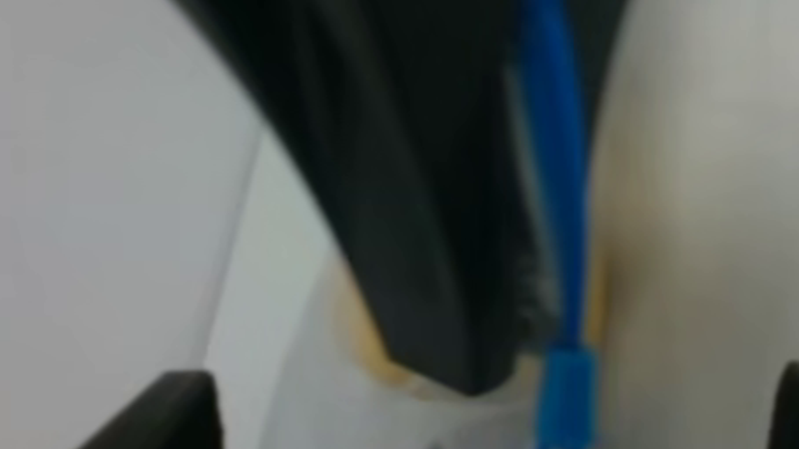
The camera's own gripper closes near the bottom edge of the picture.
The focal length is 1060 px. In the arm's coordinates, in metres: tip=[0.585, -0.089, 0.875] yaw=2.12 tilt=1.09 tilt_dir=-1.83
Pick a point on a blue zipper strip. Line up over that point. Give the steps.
Blue zipper strip: pixel (553, 139)
Where the gripper would land: (526, 443)
Offset right in the picture ≈ 0.012 m
Offset up in the picture ≈ 0.034 m
Picture right, in the arm's axes = (cos(yaw), sin(yaw)) = (cos(2.12), sin(2.12)) = (-0.522, 0.853)
Picture up, in the arm's axes = (-sin(yaw), cos(yaw)) = (-0.853, -0.522)
Move = offset right × picture right + offset up × picture up = 0.012 × (-0.522, 0.853) + 0.034 × (-0.853, -0.522) = (-0.035, -0.008) m
New position = tip + move = (0.585, -0.089) + (-0.035, -0.008) = (0.550, -0.097) m
Distance to move = √((-0.035)² + (-0.008)²) = 0.036 m
Lined up before moving (within 0.02 m)? 0.036 ≥ 0.02, so no
